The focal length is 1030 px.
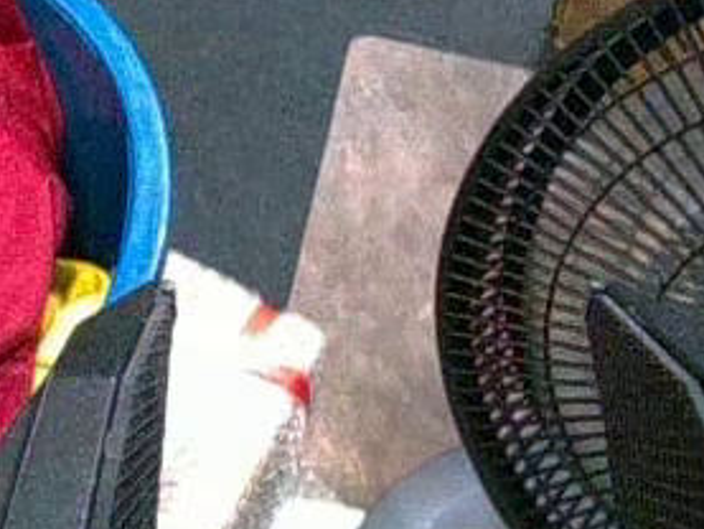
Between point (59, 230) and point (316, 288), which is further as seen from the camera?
point (316, 288)

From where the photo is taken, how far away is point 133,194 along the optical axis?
345 millimetres

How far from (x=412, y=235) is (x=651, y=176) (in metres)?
0.627

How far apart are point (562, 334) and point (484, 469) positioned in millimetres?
81

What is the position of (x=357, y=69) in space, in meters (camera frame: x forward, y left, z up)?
(1.157, -0.005, 0.220)

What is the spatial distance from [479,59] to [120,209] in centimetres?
86.6

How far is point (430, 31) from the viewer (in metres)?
1.214

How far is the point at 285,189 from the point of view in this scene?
1039mm

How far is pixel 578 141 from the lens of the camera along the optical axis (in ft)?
1.348

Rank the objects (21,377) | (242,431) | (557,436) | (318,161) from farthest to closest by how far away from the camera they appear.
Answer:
(318,161) → (242,431) → (557,436) → (21,377)

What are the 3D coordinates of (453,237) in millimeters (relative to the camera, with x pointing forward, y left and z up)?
(439, -42, 12)

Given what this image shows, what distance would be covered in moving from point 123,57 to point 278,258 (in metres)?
0.610

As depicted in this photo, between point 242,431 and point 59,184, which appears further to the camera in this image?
point 242,431

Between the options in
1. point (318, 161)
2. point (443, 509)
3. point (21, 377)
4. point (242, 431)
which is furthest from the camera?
point (318, 161)

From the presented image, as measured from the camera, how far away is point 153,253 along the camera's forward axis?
33.0cm

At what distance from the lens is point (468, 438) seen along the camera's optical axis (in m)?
0.492

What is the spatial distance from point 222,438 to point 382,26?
0.701 meters

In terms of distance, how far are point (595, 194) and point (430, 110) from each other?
2.393 feet

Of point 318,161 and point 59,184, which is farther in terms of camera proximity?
point 318,161

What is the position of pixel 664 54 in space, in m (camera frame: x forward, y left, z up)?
(0.377, -0.112, 0.076)

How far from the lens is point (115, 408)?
0.087 meters

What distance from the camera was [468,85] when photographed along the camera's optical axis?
1166mm

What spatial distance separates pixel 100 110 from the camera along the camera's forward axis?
398mm
